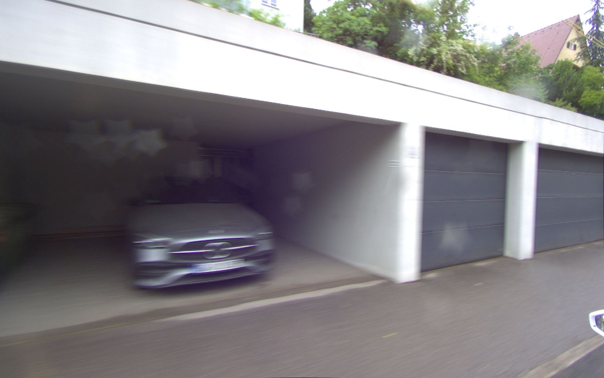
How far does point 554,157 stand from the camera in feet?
24.6

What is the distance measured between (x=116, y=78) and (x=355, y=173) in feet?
11.9

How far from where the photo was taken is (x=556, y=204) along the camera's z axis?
761cm

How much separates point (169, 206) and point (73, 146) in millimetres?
4602

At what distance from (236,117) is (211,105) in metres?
0.89

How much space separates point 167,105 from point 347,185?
3112 millimetres

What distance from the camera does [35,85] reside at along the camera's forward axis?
12.3 ft

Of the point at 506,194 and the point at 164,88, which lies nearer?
the point at 164,88

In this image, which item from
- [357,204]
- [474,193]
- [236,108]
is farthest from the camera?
[474,193]

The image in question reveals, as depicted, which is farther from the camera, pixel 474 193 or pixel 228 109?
pixel 474 193

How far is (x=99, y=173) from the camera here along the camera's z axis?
7.26 meters

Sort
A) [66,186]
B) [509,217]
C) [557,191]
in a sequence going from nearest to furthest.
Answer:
[509,217] → [66,186] → [557,191]

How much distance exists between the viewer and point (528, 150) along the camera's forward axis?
6.24 m

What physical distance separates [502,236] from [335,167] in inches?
150

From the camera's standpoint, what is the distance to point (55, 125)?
6.65 meters

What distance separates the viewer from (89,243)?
6399 mm

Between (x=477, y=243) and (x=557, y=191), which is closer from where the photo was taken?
(x=477, y=243)

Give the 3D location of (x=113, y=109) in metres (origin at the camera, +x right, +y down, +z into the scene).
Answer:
(-3.07, -1.26, 4.99)

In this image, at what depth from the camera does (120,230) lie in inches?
292

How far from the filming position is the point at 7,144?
587 centimetres

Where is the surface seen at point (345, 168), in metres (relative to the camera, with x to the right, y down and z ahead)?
(0.73, -0.39, 5.48)

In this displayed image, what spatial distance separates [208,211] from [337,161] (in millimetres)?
2548

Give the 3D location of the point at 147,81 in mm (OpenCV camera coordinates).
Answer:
(-1431, -956, 2818)
